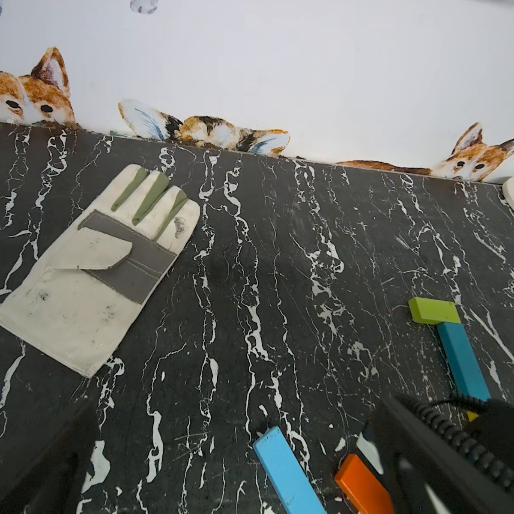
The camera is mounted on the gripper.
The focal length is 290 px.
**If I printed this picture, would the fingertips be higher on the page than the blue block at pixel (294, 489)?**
yes

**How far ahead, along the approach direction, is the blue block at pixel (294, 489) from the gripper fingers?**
approximately 0.077 metres

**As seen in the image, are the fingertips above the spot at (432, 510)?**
yes

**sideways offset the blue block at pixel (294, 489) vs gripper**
right 0.053 metres

